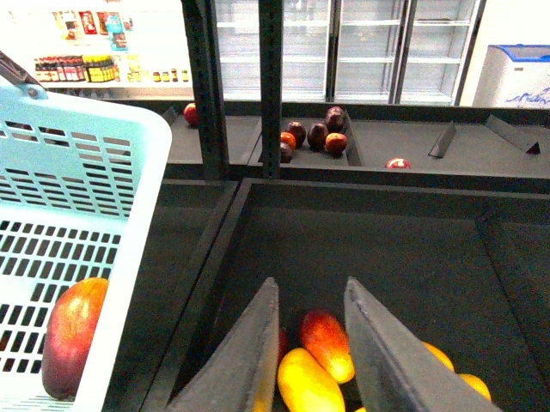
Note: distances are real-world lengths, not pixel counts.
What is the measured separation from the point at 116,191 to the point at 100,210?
2.34 inches

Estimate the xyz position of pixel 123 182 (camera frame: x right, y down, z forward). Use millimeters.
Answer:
(-171, -31, 382)

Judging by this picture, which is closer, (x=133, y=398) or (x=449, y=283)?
(x=133, y=398)

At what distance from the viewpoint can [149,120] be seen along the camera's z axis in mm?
320

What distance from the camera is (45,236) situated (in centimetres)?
43.6

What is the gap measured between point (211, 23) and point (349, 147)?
63.0cm

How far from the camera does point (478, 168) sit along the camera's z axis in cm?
106.4

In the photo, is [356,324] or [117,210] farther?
[117,210]

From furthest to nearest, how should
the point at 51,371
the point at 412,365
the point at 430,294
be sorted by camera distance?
1. the point at 430,294
2. the point at 51,371
3. the point at 412,365

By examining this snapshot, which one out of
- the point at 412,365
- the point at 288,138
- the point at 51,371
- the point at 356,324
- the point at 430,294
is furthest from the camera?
the point at 288,138

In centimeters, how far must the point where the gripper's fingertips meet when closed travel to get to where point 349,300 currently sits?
1.5

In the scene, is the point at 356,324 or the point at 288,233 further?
the point at 288,233

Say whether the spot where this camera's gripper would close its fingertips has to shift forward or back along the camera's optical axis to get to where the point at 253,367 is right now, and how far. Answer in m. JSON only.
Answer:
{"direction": "back", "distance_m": 0.035}

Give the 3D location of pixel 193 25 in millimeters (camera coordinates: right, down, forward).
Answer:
(-170, -386, 708)

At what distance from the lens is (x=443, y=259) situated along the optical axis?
0.701m

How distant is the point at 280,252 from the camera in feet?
2.369

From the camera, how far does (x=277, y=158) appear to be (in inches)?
33.36

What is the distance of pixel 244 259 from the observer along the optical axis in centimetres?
70.2

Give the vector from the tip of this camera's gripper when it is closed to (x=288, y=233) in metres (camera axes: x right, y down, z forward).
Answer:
(0.021, 0.030, 0.680)

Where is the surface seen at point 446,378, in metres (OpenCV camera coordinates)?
(0.031, 0.031, 0.062)

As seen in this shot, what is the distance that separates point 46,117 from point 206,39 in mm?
493

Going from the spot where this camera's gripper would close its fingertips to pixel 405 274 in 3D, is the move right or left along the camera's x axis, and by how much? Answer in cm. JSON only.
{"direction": "right", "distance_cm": 24.6}

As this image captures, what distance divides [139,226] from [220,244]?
39.2 cm

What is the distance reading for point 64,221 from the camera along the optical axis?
1.463 ft

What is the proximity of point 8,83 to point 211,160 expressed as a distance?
57.5 centimetres

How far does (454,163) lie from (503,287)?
56.7 cm

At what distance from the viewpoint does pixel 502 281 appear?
25.57 inches
